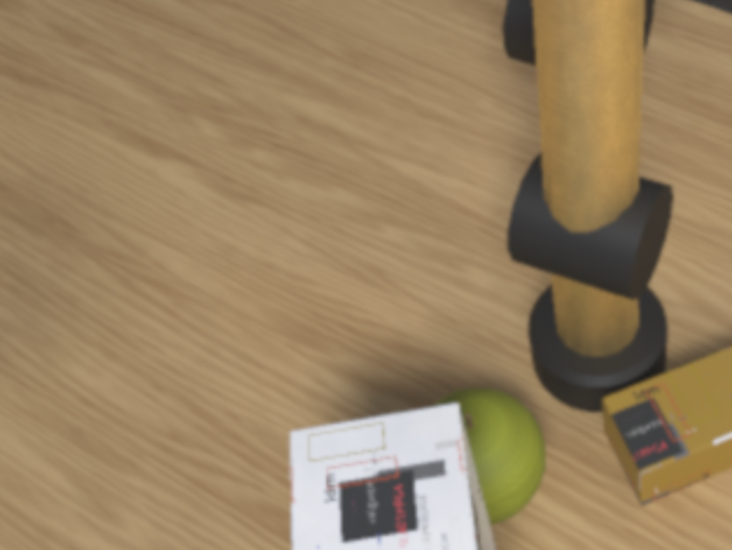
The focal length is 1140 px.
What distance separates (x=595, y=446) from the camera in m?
0.585

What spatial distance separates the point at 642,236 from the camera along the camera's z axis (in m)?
0.485

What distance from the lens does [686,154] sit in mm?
682

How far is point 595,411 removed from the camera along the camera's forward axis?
0.590 m

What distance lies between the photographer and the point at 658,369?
0.583m

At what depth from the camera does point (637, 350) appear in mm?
572
